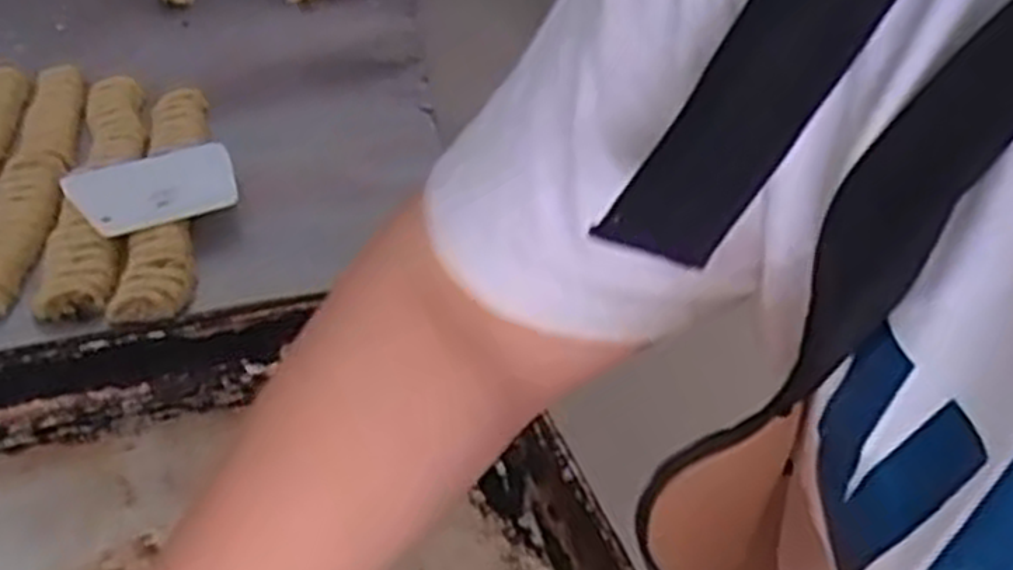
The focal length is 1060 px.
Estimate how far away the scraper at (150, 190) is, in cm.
83.1
